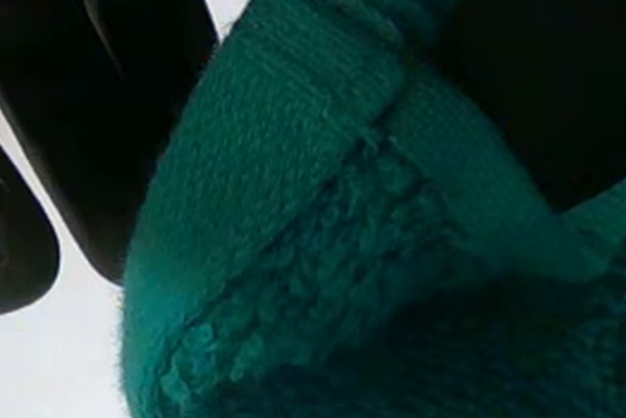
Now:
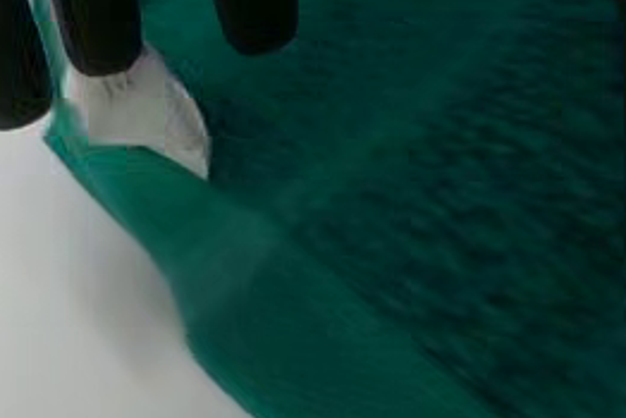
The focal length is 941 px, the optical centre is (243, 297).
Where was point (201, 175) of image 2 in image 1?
moved
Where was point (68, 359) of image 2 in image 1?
out of view
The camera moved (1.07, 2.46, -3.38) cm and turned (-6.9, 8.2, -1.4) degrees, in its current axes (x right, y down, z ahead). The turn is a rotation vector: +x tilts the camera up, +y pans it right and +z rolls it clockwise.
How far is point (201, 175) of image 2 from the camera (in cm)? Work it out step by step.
In image 1: it moved, so can't triangulate
Estimated depth ≈ 20.3 cm
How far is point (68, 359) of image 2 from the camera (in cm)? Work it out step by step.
In image 1: out of view, so can't triangulate
Estimated depth ≈ 22.0 cm
